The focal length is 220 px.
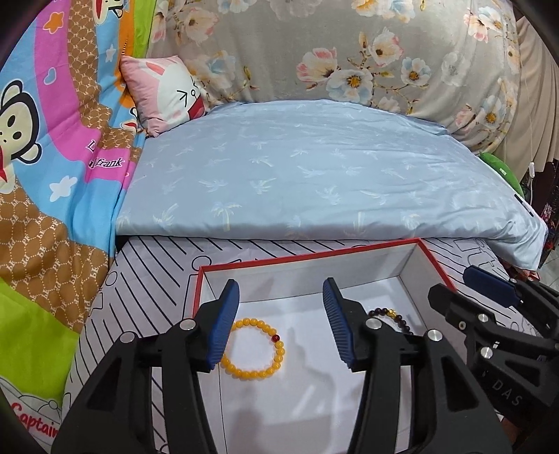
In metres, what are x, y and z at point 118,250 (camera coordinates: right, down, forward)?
(-0.263, 0.039, 0.277)

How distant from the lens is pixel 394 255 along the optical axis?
0.208 meters

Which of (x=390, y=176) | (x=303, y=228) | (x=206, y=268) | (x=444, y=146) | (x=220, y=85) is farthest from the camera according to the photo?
(x=220, y=85)

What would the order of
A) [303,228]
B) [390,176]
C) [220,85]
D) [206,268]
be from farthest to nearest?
1. [220,85]
2. [390,176]
3. [303,228]
4. [206,268]

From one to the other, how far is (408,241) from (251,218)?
0.618ft

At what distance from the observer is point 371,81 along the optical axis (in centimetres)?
74.9

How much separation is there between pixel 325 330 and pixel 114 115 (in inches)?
28.19

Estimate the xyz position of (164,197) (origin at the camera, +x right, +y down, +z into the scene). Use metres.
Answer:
(-0.183, -0.046, 0.305)

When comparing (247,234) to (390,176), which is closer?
(247,234)

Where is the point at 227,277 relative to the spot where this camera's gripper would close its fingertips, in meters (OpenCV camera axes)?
(-0.047, 0.011, 0.056)

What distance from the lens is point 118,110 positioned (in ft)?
1.470

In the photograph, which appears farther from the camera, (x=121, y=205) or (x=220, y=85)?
(x=220, y=85)

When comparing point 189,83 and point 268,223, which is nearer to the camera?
point 268,223

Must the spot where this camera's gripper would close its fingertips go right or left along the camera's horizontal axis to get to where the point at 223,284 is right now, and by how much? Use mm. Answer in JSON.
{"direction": "left", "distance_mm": 52}

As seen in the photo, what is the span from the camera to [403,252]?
0.208m

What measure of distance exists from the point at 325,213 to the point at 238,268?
0.147 m

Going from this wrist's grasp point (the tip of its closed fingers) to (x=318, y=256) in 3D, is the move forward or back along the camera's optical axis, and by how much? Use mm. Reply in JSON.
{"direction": "forward", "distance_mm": 58}

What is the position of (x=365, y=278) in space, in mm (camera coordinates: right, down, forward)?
(96, 58, 224)

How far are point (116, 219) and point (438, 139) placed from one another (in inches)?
44.81

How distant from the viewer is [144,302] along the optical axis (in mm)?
205

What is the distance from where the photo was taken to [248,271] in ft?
0.606

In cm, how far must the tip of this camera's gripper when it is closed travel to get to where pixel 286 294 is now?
9.3

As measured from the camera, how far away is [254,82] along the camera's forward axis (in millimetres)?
786

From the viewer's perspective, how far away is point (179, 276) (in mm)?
239

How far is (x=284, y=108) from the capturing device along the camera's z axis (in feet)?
2.570

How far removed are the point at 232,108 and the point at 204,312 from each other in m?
0.900

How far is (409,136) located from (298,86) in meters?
0.520
